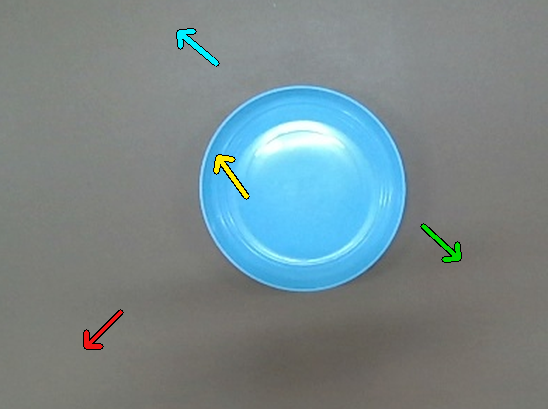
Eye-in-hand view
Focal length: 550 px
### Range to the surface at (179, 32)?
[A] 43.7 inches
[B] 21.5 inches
B

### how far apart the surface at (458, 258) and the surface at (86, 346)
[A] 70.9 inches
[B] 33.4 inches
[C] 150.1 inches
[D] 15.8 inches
D

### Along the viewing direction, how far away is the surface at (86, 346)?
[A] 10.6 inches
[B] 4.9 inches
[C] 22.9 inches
C

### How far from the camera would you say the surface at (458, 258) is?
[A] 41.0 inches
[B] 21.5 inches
B

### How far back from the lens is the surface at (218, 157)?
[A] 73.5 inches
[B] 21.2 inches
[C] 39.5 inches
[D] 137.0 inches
B

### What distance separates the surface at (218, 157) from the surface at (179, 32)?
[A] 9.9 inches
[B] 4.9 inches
B

